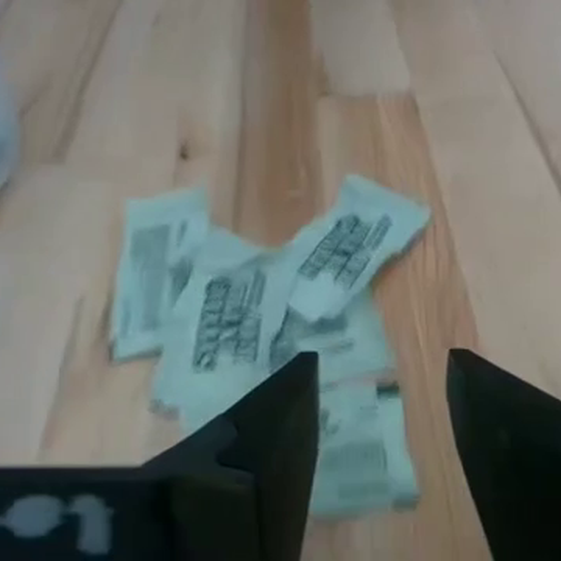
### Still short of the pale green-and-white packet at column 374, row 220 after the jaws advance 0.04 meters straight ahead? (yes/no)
Yes

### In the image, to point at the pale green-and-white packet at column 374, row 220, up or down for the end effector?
Up

